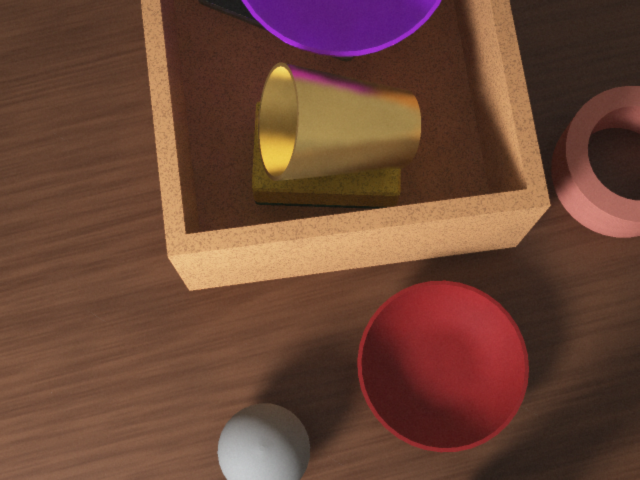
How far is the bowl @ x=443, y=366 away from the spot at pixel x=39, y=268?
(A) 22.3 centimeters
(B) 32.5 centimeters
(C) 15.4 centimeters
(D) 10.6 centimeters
(B)
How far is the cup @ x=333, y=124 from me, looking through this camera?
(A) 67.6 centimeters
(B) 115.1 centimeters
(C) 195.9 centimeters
(A)
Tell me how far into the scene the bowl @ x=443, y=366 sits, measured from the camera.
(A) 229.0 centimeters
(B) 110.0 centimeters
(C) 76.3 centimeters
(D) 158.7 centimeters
(C)
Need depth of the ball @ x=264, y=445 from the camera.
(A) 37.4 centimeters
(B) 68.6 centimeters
(B)
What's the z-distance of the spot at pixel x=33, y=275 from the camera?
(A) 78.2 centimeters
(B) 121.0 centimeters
(A)
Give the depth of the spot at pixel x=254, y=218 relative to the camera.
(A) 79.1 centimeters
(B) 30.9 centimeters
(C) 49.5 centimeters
(A)
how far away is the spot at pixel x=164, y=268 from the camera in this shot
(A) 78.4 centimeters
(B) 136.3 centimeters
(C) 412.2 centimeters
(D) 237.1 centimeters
(A)
